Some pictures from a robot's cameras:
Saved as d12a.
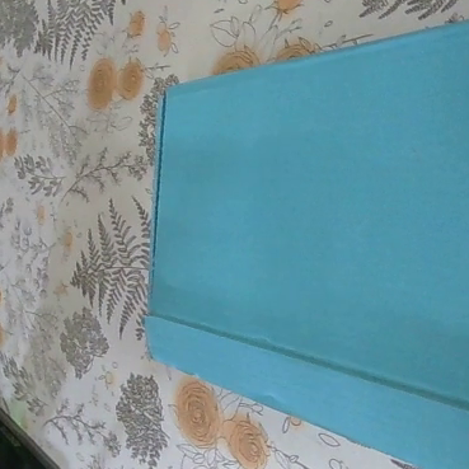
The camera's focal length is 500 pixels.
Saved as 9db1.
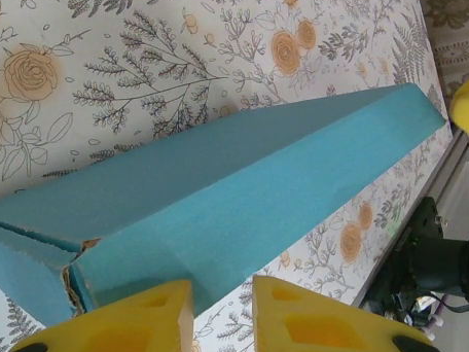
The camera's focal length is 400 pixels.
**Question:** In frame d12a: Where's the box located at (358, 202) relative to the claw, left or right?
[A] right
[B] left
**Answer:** [A]

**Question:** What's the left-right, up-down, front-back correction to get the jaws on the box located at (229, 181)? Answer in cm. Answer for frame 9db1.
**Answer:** right 0.3 cm / up 1.1 cm / forward 3.5 cm

